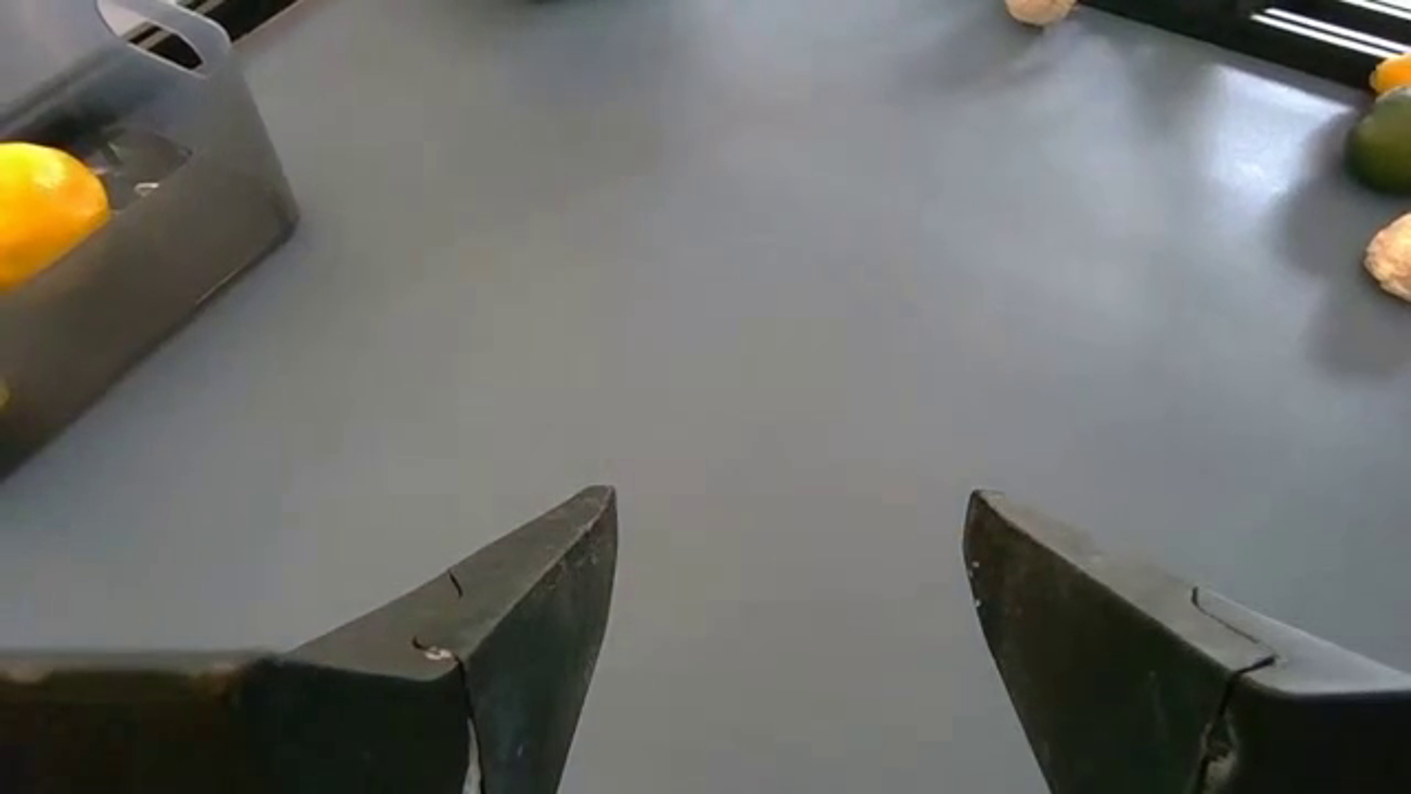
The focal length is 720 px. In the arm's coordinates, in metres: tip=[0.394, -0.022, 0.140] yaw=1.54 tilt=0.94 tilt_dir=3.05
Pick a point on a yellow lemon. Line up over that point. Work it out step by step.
Yellow lemon: at (51, 188)
Spot straight below the gripper: (706, 712)
Gap right in the image ~ -0.262 m
Gap up in the image ~ 0.179 m
Image right, in the arm's axes = (cos(yaw), sin(yaw)) = (cos(1.54), sin(1.54)) = (0.031, 1.000)
Image up, in the arm's axes = (-sin(yaw), cos(yaw)) = (-1.000, 0.031)
Move = gap right * image right + gap up * image up = -0.262 * (0.031, 1.000) + 0.179 * (-1.000, 0.031) = (-0.187, -0.256) m
New position = tip + move = (0.394, -0.022) + (-0.187, -0.256) = (0.207, -0.278) m
Distance to move = sqrt((-0.187)**2 + (-0.256)**2) = 0.317 m
Lined up before the move (within 0.02 m)? 0.317 >= 0.02, so no
